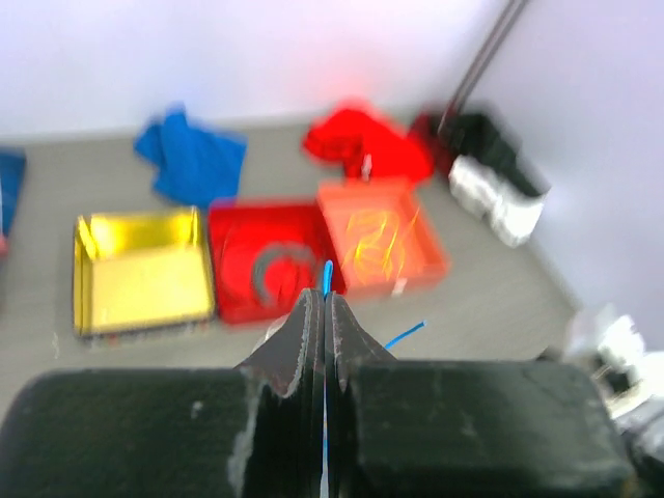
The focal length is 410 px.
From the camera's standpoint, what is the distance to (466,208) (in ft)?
2.791

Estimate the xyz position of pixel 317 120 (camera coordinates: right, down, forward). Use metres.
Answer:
(-0.032, -0.280, 0.876)

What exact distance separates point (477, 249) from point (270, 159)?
0.438 m

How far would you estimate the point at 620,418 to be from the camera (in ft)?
0.838

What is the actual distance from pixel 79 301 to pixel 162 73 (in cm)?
39.3

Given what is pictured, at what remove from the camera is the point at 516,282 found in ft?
2.533

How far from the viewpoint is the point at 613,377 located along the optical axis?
0.248 metres

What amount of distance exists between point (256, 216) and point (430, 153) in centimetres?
41.9

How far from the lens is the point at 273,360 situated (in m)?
0.081

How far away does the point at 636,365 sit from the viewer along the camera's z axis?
0.792ft

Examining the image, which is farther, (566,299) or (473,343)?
(566,299)

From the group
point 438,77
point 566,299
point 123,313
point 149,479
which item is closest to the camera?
point 149,479

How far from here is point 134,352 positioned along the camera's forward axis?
1.726ft

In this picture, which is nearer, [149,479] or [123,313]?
[149,479]

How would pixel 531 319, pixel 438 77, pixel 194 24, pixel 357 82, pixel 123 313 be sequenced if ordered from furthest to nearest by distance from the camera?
pixel 438 77
pixel 357 82
pixel 531 319
pixel 194 24
pixel 123 313

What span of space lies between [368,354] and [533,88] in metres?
0.926

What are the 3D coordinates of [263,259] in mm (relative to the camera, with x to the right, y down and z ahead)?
(-110, 14, 641)

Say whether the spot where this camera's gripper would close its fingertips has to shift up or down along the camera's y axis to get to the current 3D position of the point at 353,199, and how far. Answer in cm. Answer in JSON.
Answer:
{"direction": "up", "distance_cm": 11.3}

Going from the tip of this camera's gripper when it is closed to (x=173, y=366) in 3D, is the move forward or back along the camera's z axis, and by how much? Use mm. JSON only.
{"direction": "forward", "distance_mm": 379}

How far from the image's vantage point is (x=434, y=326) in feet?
2.198

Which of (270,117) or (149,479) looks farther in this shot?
(270,117)

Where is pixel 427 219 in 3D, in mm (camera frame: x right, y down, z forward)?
(187, -62, 802)

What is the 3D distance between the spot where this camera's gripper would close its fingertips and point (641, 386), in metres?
0.216

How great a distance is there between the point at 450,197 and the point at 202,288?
0.537m

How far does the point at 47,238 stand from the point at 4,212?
2.40 inches

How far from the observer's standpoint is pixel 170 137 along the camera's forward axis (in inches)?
26.32

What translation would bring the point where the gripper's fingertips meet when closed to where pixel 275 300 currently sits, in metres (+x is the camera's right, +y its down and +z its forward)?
(-0.084, 0.056, 0.467)
